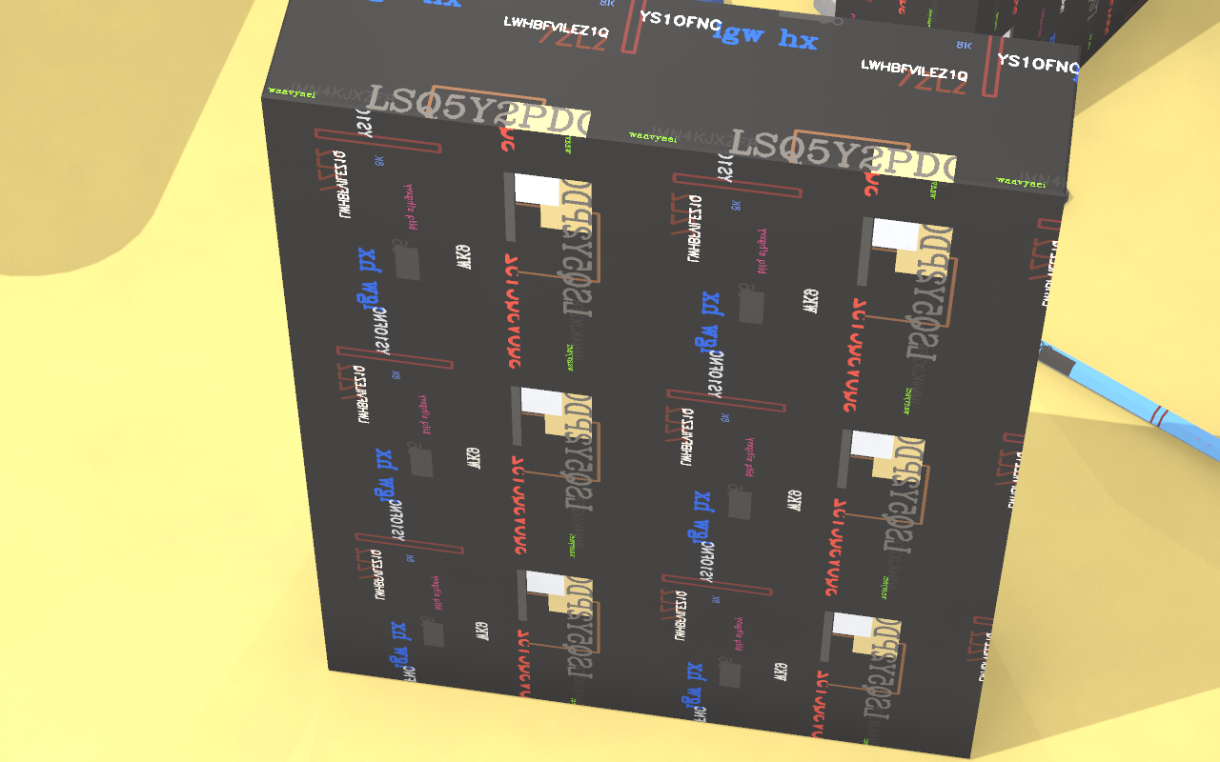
Prompt: Depth estimate for the box seen at (666, 349), please. I need it in inches.
Response: 38.8 inches.

Prompt: Please give distance of the box seen at (666, 349) from pixel (613, 297). I need it in inches.
Response: 1.0 inches.

Prompt: Estimate the distance between the camera and pixel (613, 297). I need it in inches.
Response: 38.2 inches.

Prompt: Pixel (720, 686) is how far from the camera? I need it in inches.
Response: 44.3 inches.

